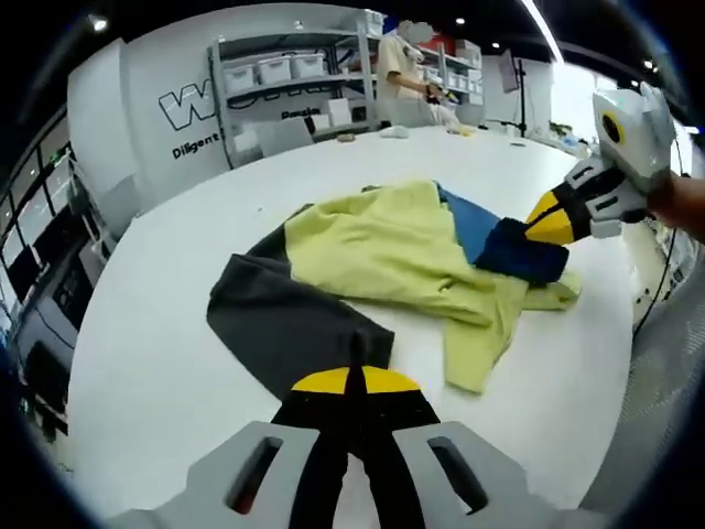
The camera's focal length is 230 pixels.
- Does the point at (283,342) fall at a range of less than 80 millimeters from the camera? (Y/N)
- N
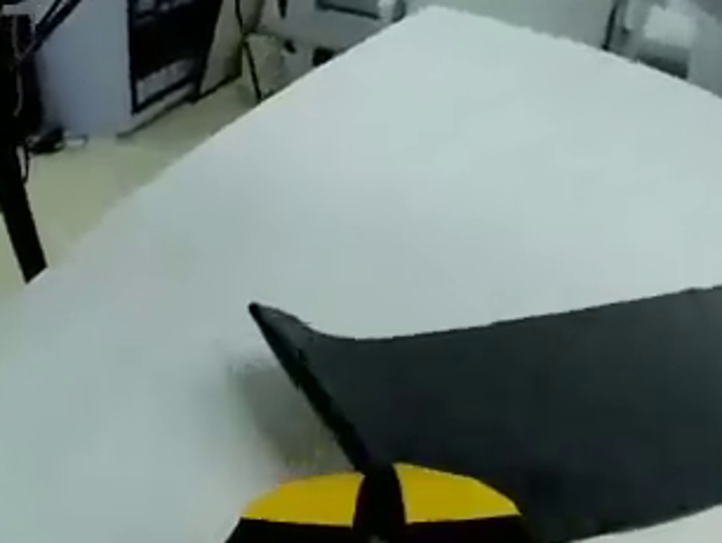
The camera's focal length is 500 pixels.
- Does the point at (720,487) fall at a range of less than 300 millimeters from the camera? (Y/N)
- Y
